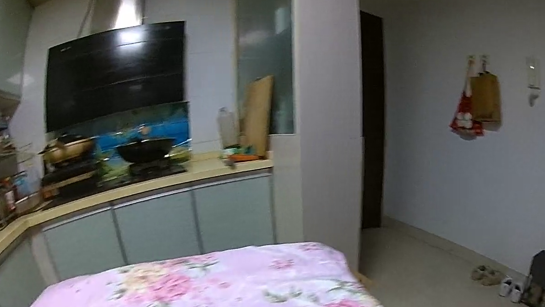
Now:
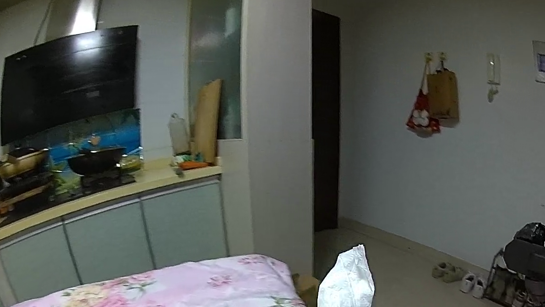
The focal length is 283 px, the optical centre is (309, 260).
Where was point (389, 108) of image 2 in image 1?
[434, 109]
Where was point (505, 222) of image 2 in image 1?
[544, 227]
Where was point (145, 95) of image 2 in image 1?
[193, 88]
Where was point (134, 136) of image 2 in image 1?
[183, 127]
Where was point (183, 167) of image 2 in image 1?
[234, 159]
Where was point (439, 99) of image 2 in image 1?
[482, 102]
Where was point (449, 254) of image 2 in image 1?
[488, 257]
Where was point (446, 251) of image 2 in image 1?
[485, 254]
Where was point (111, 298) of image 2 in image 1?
[172, 276]
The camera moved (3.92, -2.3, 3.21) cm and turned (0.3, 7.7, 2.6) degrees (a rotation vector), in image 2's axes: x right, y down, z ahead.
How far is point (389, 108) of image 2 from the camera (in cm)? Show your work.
In image 1: (434, 109)
Lens distortion: too large to triangulate
Estimated depth ≈ 191.0 cm
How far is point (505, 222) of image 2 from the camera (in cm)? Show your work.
In image 1: (544, 227)
Lens distortion: too large to triangulate
Estimated depth ≈ 152.8 cm
